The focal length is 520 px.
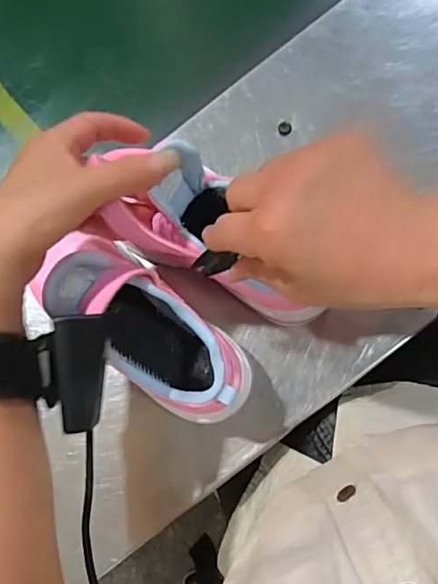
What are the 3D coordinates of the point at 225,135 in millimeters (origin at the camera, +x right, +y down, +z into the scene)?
(6, -130, 467)

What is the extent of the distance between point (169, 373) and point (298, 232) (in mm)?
205

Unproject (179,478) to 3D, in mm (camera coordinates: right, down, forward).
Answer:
(-33, 159, 418)

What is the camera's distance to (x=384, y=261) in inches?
9.58

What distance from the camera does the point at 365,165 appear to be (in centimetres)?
25.1

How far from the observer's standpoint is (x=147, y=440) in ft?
1.391

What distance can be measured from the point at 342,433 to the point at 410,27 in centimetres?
34.8

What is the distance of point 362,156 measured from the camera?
9.94 inches

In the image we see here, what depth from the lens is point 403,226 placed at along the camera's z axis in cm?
24.2

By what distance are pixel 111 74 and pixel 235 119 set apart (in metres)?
0.138

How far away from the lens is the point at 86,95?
1.683 feet

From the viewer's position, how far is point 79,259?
1.092 ft

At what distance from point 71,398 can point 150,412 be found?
0.142m

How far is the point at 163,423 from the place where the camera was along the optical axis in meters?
0.426

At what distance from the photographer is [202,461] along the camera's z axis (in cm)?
42.0

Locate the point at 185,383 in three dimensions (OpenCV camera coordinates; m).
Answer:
(-0.026, 0.076, 0.406)

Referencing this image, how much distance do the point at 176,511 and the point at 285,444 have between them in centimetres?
11.3

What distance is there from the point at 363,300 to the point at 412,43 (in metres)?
0.315
